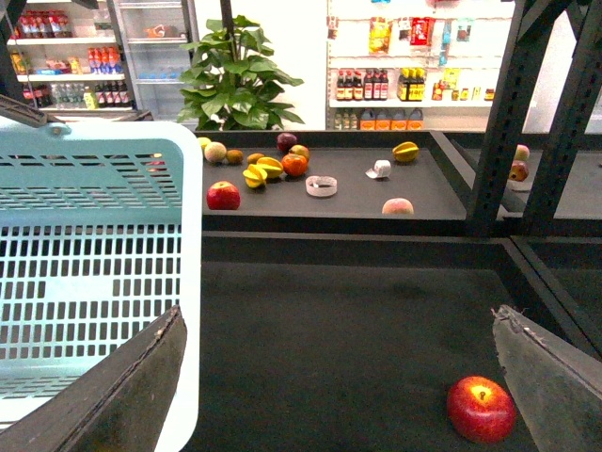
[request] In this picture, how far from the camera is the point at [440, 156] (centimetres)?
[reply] 132.4 centimetres
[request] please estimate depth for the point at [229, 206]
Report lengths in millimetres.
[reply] 1079 millimetres
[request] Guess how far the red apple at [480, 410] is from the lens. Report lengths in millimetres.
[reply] 488 millimetres
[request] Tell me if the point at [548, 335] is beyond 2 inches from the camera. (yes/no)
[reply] Yes
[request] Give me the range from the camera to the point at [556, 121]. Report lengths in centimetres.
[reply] 75.0 centimetres
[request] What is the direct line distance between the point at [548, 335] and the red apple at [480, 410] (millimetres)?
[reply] 489 millimetres
